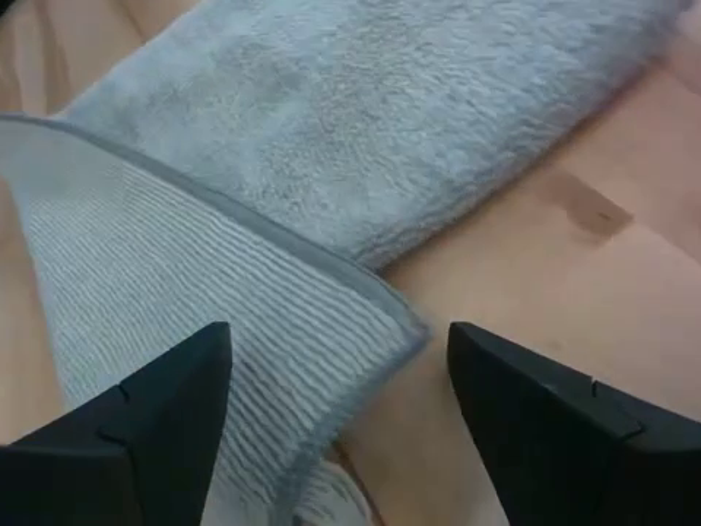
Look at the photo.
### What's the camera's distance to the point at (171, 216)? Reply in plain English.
Looking through the camera, the point at (171, 216) is about 155 mm away.

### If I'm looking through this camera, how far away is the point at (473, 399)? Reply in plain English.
Seen from the camera, the point at (473, 399) lies at a depth of 98 mm.

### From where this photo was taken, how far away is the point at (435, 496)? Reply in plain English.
The point at (435, 496) appears at a camera distance of 103 mm.

